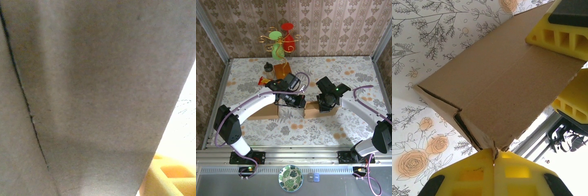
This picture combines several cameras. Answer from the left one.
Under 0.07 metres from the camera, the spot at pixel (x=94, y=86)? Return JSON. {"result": true}
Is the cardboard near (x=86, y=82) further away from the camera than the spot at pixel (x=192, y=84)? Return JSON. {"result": false}
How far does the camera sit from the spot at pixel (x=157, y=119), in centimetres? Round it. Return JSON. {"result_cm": 5}
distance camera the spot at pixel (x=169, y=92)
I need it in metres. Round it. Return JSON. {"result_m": 0.04}
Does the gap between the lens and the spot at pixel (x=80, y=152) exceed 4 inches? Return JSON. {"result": false}
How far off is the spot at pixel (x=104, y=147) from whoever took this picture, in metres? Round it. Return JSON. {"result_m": 0.06}
